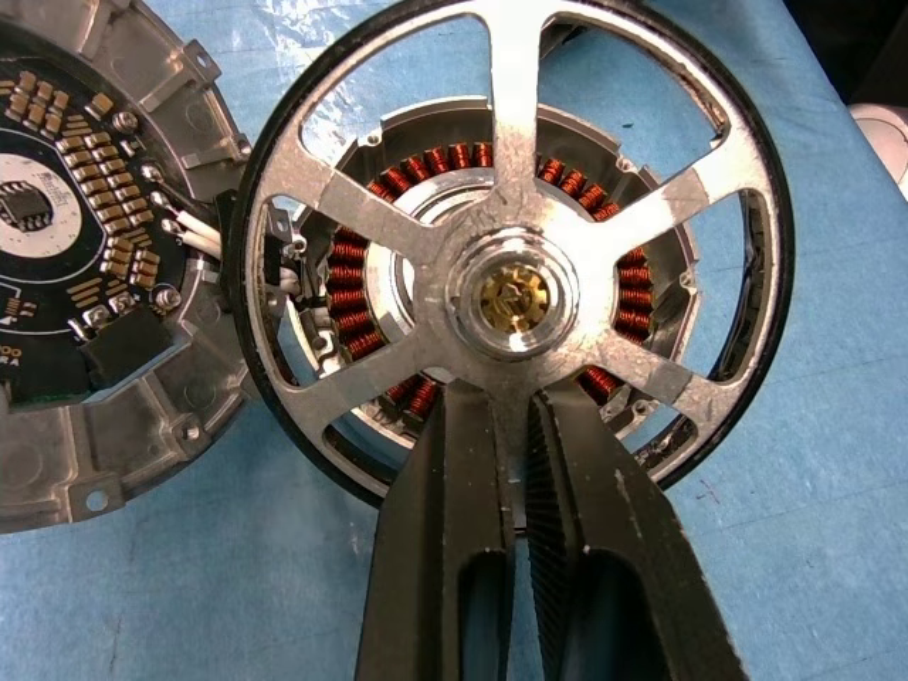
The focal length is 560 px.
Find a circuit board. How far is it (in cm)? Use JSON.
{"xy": [58, 212], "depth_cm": 8.8}
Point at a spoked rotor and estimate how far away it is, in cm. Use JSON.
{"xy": [514, 294], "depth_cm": 8.3}
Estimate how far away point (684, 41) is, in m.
0.078
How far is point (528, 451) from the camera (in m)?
0.093
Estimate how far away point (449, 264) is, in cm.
8.2
